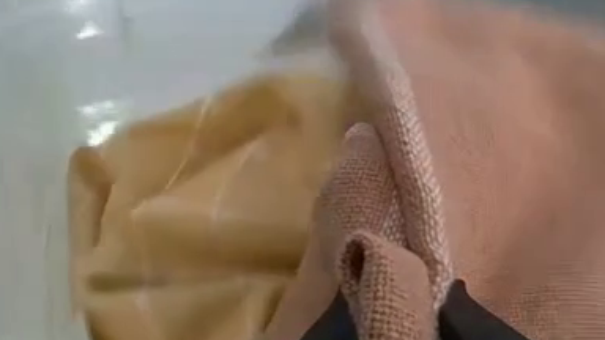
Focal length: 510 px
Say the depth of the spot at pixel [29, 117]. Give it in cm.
29.4cm
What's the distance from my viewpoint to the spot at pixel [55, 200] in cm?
27.6cm
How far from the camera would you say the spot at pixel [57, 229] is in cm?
27.0cm
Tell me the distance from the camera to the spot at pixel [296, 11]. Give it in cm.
34.2cm
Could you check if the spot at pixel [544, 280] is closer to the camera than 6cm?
No
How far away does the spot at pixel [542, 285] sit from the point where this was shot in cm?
12.1cm
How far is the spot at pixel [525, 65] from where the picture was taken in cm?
13.5cm
